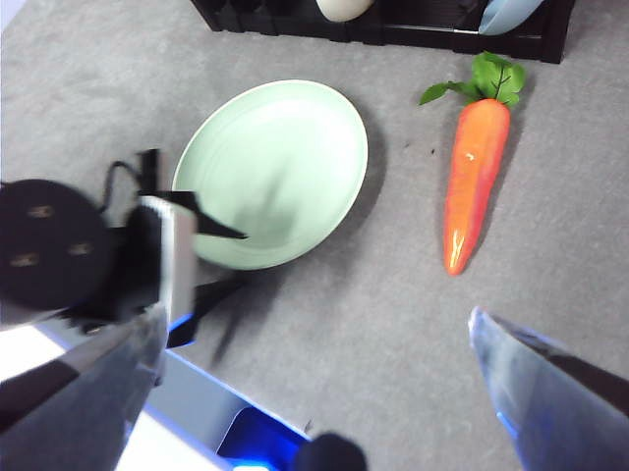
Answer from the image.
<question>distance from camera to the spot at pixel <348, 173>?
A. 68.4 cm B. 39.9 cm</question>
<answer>B. 39.9 cm</answer>
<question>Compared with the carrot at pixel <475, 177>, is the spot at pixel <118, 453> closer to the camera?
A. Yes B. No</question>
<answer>A. Yes</answer>
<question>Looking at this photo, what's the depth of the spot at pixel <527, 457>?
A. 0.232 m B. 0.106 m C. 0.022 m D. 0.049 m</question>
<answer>B. 0.106 m</answer>
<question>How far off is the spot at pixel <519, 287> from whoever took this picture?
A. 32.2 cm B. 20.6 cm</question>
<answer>A. 32.2 cm</answer>
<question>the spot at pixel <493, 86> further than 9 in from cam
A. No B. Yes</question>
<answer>B. Yes</answer>
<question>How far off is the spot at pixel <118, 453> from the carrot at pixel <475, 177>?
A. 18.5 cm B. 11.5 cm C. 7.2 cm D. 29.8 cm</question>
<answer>D. 29.8 cm</answer>
